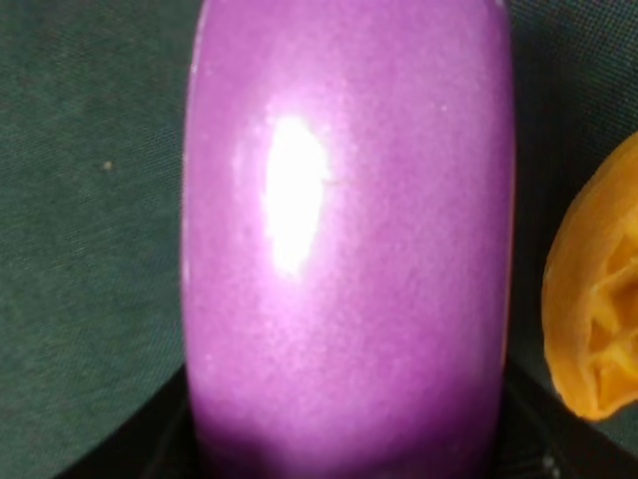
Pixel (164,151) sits 24 centimeters from the camera.
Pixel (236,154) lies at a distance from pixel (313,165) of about 1 centimeter.
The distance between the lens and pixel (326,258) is 8 centimeters.
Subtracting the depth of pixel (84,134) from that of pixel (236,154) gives -16 centimeters.
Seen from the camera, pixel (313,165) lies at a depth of 8 centimeters.
